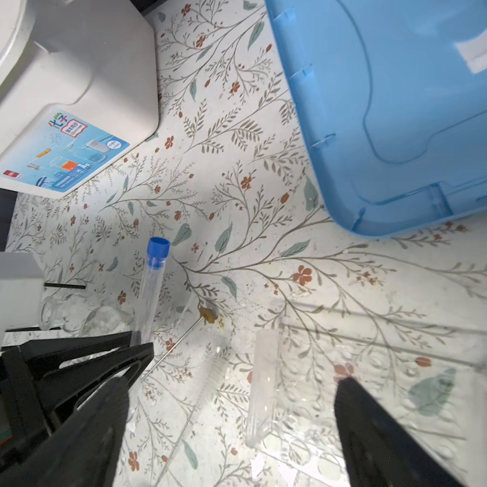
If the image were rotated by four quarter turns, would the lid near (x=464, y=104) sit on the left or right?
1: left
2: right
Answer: 2
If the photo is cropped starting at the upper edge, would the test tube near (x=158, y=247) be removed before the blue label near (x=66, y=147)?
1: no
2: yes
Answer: 1
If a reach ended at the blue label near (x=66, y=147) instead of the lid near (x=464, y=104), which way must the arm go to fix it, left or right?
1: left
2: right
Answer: 2
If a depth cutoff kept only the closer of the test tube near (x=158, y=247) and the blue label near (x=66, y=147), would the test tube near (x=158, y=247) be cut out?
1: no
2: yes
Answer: 1
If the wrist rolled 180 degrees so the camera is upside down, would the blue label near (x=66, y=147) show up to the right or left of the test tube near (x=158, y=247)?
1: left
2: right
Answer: 2
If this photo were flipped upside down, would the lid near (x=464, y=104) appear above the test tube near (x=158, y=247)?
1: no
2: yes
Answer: 1
